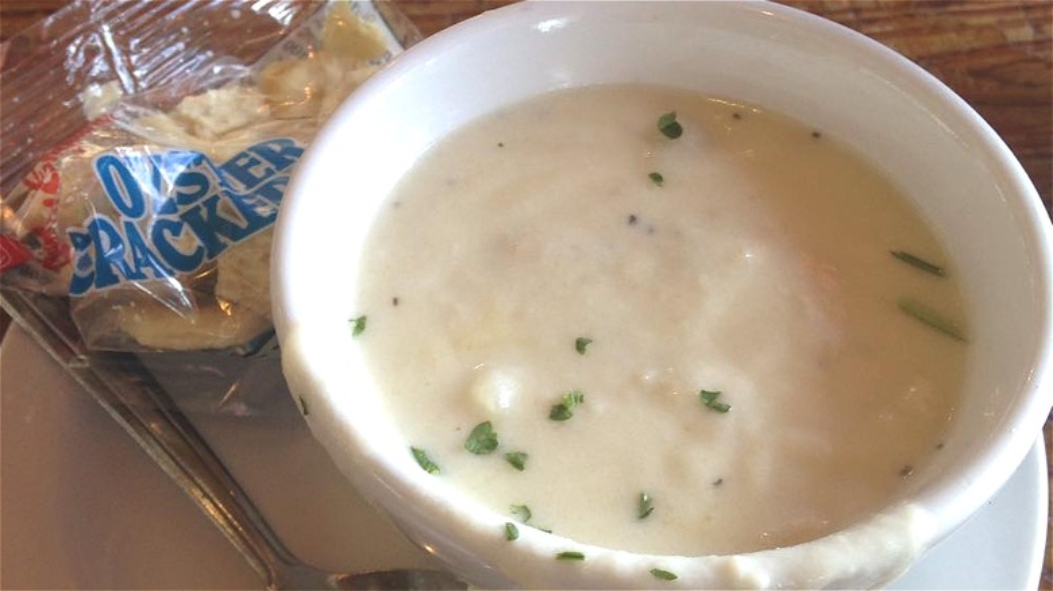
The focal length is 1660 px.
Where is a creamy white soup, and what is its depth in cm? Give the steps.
Position in the image: (660, 323)
Endpoints: (363, 274), (957, 371)
Size in pixels = √((957 − 363)² + (371 − 274)²) = 602 px
Real size ≈ 9.2 cm
Depth = focal length × real size ÷ size in pixels = 1660 × 9.2 ÷ 602 = 25.4 cm
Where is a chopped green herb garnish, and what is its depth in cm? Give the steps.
Position in the image: (932, 317)
Endpoints: (898, 300), (967, 339)
Size in pixels = √((967 − 898)² + (339 − 300)²) = 79 px
Real size ≈ 1.2 cm
Depth = focal length × real size ÷ size in pixels = 1660 × 1.2 ÷ 79 = 25.2 cm
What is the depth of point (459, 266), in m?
0.260
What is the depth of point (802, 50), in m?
0.274
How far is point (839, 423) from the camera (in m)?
0.245
